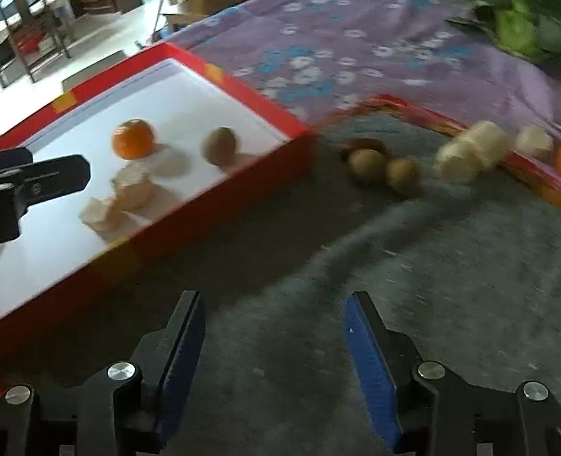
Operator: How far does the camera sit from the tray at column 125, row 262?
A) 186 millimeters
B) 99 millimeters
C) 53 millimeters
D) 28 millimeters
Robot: A) 186 millimeters
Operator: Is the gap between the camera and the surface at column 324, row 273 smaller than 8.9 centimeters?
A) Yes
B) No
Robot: B) No
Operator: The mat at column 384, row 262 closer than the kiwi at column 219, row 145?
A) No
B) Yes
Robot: B) Yes
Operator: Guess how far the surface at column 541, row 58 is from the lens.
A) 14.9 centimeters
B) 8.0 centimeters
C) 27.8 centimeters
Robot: C) 27.8 centimeters
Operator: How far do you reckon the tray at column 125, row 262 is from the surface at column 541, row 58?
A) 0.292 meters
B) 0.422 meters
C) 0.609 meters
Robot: B) 0.422 meters
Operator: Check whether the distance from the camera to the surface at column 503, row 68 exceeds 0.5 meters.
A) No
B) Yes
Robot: A) No
